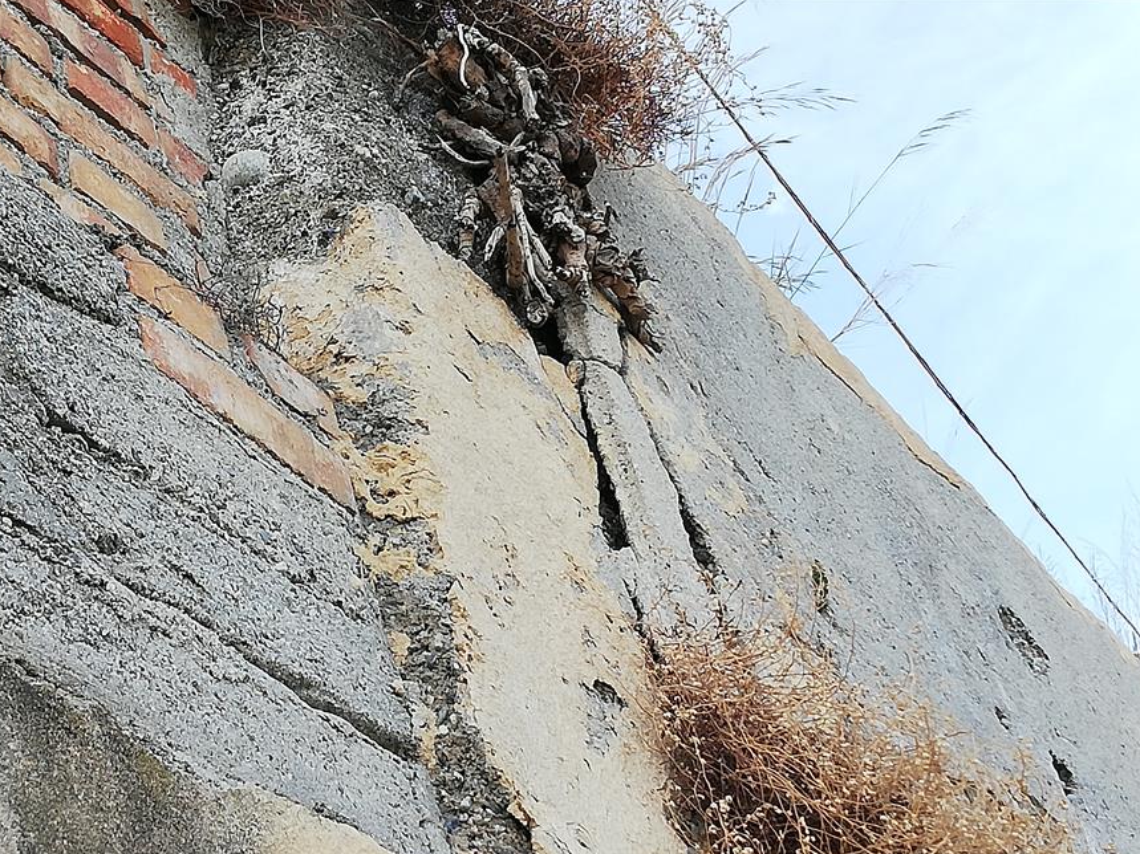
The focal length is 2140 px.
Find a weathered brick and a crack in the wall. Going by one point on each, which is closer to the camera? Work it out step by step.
Weathered brick: at (244, 409), depth ≈ 187.5 cm
Crack in the wall: at (604, 488), depth ≈ 221.1 cm
Comparison: 187.5 < 221.1
Answer: weathered brick
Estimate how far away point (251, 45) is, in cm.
228.5
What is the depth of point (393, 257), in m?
2.099
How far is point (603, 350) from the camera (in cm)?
234.7
